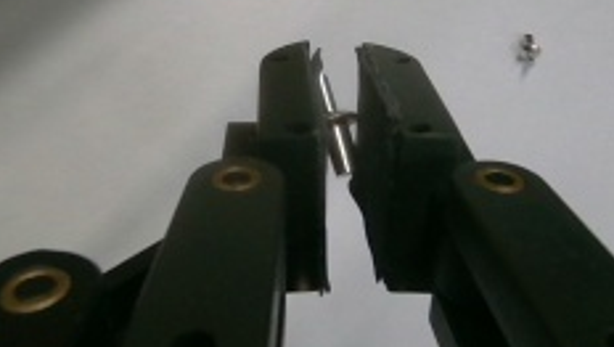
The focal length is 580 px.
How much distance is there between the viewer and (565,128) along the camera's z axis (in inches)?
9.66

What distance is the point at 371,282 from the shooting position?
205 mm

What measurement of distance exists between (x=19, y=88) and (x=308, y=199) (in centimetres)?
14.9

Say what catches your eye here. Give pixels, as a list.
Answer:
- small metal screw (334, 117)

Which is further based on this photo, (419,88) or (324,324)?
(324,324)

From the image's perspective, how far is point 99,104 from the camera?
20.2 centimetres

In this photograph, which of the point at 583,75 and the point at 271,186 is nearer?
the point at 271,186

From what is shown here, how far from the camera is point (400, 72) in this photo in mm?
105

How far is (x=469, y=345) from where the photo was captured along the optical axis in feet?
0.264

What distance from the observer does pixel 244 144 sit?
98 millimetres

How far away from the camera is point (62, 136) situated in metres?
0.195

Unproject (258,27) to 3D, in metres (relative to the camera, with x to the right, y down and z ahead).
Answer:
(-0.019, -0.058, 0.226)

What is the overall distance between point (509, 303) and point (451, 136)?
0.099 ft

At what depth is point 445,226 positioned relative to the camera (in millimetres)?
87

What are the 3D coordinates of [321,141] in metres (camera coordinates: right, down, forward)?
(0.002, -0.005, 0.090)

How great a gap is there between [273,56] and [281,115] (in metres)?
0.026

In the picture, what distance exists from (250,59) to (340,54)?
3.7cm

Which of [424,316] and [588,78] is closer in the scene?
[424,316]
